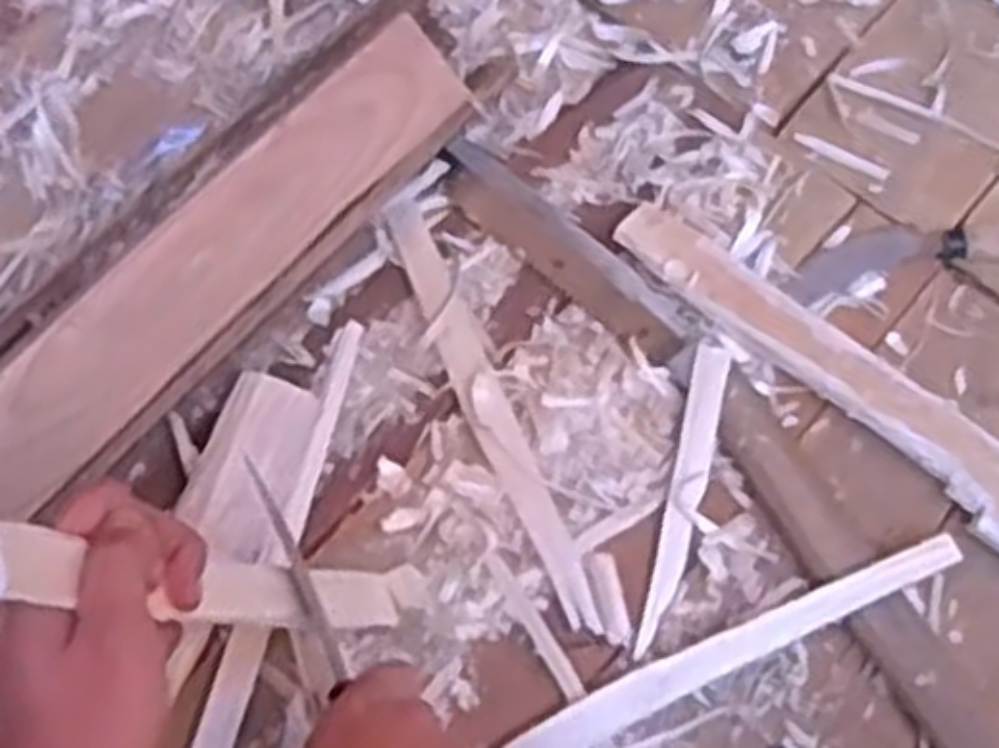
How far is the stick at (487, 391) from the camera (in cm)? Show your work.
Endpoints: (401, 204), (594, 635)
True size ≈ 24.3 cm
Size in pixels = sqrt((594 - 401)^2 + (635 - 204)^2) = 472 px
Focal length ≈ 1390 px
Distance = focal length * true size / size in pixels = 1390 * 24.3 / 472 = 71.6 cm
